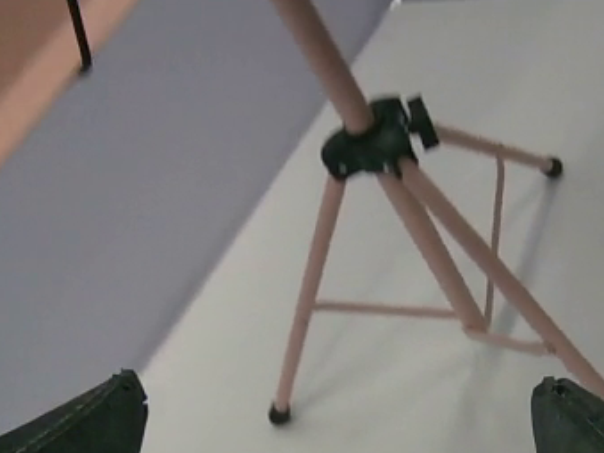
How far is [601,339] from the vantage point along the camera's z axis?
547 mm

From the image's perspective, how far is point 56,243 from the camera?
71.9cm

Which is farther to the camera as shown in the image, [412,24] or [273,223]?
[412,24]

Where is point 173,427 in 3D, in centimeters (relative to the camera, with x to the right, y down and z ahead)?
(-13.3, 20.8, 72.1)

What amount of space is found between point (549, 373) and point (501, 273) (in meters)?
0.177

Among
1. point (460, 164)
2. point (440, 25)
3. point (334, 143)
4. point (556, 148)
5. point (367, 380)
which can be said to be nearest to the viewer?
point (334, 143)

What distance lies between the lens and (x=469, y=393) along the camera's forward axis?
1.888 feet

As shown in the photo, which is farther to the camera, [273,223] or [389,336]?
[273,223]

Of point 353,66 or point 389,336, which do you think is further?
point 353,66

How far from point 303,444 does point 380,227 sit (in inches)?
9.99

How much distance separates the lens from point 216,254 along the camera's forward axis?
34.08 inches

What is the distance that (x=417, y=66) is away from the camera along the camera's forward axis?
91.8cm

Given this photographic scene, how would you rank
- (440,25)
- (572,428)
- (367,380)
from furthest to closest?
(440,25), (367,380), (572,428)

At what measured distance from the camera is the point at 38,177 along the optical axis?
70.2cm

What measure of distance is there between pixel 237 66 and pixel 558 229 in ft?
1.402

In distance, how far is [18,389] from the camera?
2.310 ft

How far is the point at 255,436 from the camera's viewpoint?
66.1cm

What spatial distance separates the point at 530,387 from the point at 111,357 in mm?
454

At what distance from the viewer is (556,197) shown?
66.7 cm

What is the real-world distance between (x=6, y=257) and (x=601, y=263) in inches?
21.63

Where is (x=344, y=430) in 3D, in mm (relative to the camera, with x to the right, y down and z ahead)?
(39, 184, 614)

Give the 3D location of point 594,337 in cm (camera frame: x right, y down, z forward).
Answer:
(24.2, 9.1, 55.1)

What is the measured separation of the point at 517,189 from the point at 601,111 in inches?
4.87
